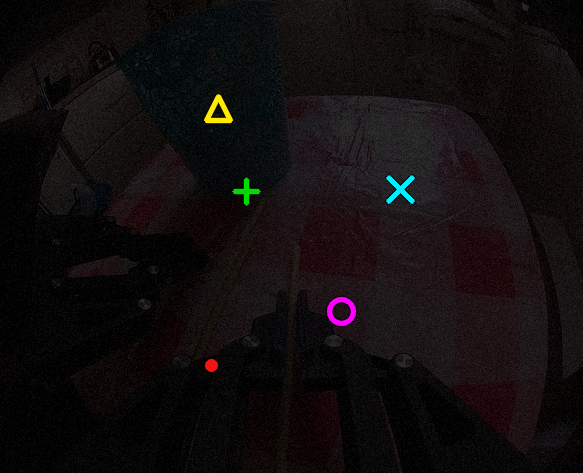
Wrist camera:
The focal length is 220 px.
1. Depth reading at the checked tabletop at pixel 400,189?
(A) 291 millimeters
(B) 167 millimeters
(B)
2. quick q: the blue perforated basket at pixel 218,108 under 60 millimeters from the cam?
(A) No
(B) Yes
(A)
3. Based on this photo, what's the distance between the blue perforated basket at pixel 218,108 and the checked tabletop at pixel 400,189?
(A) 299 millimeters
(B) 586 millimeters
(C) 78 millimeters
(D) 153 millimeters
(D)
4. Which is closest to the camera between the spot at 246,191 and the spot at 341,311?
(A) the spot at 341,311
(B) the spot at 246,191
(A)
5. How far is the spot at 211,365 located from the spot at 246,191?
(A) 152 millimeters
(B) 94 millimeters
(A)
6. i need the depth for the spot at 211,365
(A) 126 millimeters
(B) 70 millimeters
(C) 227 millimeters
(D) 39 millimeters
(B)
